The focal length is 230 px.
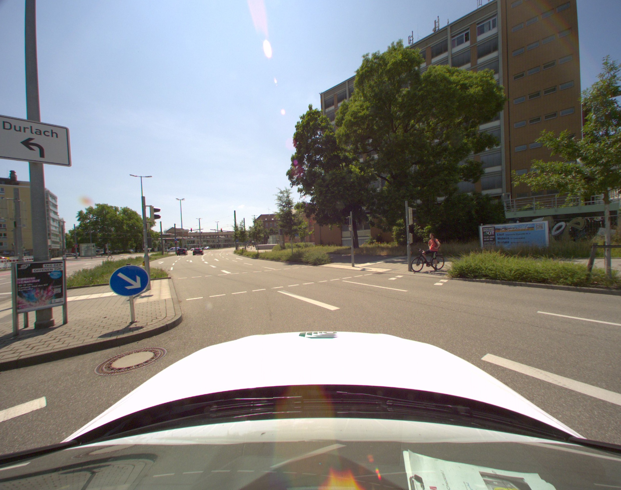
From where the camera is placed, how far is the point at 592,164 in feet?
21.0

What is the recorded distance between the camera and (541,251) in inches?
507

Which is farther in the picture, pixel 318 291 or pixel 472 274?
pixel 472 274

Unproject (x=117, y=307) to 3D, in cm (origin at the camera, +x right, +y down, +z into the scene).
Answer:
(-496, 159, 584)

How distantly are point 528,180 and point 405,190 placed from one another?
13.1 meters

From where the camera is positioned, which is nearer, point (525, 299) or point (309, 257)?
point (525, 299)

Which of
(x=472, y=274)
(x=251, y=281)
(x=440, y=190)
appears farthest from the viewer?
(x=440, y=190)

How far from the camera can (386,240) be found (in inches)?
1416

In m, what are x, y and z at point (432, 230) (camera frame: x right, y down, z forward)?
(13.01, -1.48, 25.70)

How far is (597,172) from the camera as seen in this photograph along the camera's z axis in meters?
6.29

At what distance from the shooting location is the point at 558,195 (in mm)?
7443

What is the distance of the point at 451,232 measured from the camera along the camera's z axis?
77.9 ft

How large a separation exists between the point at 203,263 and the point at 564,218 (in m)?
28.4

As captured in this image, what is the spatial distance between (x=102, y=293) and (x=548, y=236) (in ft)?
73.1

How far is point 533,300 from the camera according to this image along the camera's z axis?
5.71 meters

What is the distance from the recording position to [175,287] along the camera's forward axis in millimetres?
9387

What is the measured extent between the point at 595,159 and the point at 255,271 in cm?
1472

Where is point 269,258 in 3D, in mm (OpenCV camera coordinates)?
(-5097, 1650, 25923)

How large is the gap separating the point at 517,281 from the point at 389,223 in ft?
43.5

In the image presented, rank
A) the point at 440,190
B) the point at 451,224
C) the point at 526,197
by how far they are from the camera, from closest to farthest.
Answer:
the point at 526,197
the point at 440,190
the point at 451,224

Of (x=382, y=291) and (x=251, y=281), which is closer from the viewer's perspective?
(x=382, y=291)

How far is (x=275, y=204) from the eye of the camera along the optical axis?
21.7 m

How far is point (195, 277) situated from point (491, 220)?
25.2 metres
